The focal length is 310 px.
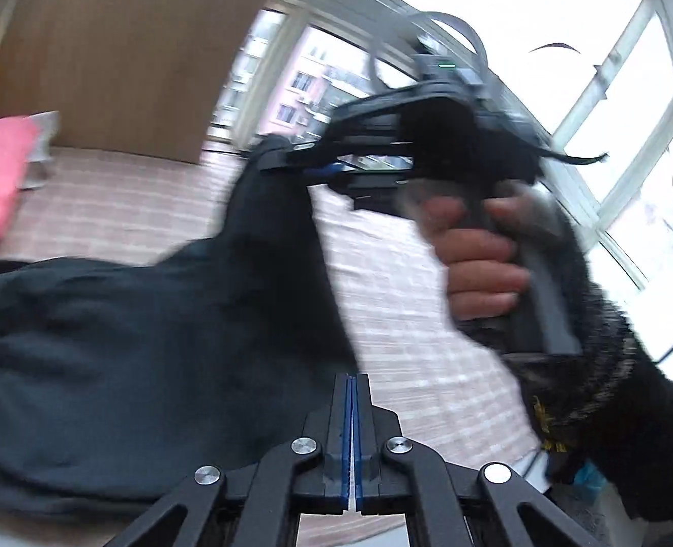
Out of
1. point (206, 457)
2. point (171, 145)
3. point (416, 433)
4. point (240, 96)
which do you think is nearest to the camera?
point (206, 457)

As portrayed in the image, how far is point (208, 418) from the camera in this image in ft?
0.70

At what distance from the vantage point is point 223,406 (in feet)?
0.74

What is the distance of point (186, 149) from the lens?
45.0 cm

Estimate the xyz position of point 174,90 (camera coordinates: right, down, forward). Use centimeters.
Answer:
(-25.3, -28.7, 37.5)

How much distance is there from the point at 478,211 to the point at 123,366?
0.917ft

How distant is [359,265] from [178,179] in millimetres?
313

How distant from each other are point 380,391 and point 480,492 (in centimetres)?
27.3

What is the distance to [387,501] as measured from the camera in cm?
5.8

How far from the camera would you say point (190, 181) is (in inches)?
16.89

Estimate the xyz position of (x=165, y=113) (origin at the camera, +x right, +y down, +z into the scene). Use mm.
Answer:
(-273, -257, 394)

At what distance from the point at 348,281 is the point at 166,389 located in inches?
11.08

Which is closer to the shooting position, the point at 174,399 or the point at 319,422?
the point at 319,422

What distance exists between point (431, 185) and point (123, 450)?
0.905ft

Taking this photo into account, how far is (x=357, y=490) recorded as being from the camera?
61mm

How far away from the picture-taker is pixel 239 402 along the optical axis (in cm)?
23.6

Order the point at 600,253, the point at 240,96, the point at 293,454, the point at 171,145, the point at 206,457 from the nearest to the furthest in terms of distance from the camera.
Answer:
the point at 293,454, the point at 206,457, the point at 171,145, the point at 240,96, the point at 600,253

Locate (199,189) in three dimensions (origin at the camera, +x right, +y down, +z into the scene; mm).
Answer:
(-205, -128, 425)

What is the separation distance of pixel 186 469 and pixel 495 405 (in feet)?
1.34

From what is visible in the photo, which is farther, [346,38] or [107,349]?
[346,38]

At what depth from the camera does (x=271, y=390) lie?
25.7 cm

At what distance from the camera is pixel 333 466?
0.221 feet

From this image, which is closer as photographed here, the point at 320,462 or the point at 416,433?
the point at 320,462
